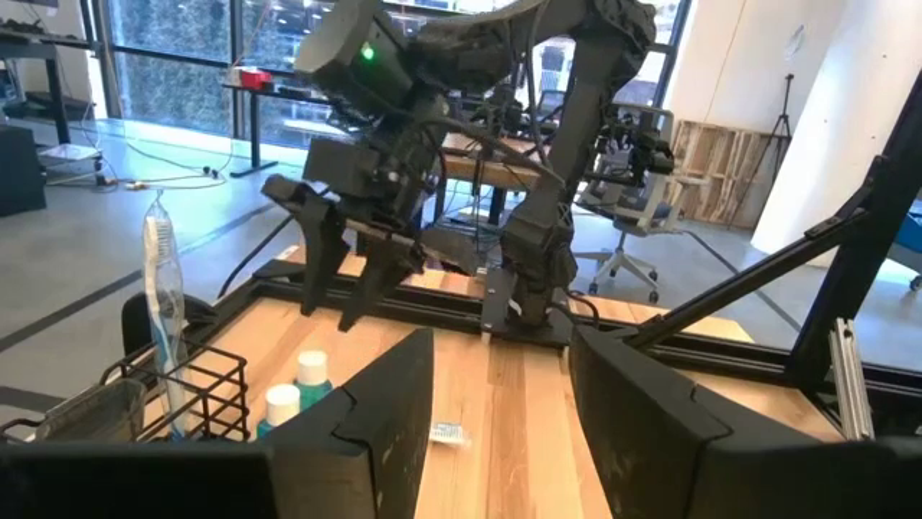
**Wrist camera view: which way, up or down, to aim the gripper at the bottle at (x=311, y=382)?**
Down

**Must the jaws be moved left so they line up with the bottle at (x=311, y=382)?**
Yes

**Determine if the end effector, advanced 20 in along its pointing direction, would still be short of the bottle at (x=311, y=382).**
No

